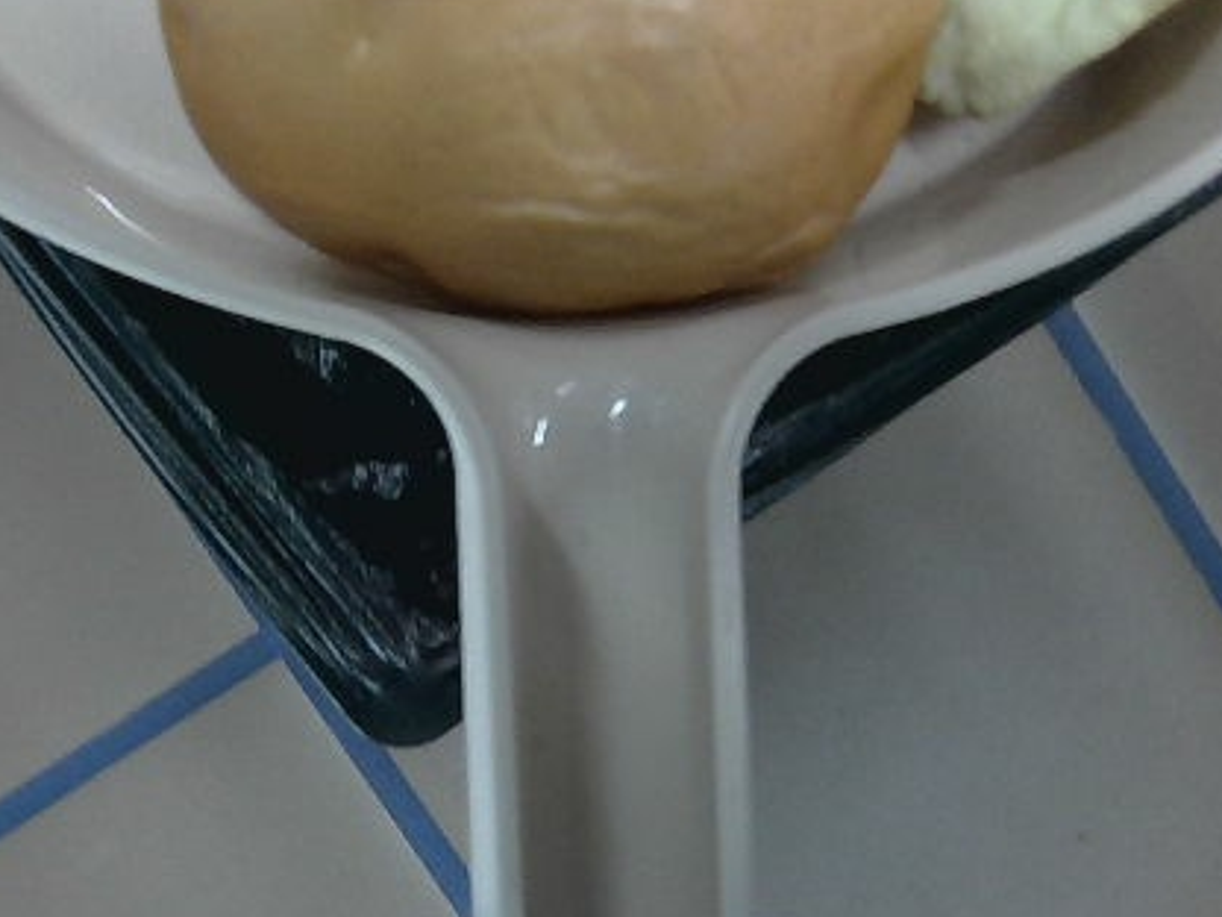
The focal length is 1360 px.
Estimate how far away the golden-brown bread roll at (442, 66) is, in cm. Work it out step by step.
Physical size ≈ 10.2 cm
Endpoints: (174, 66), (920, 66)
Apparent size = 920 - 174 = 746 px
Distance = focal length × physical size / apparent size = 1360 × 10.2 / 746 = 18.6 cm
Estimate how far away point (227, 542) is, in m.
0.232
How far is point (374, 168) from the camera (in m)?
0.179
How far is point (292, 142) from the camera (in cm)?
18.3
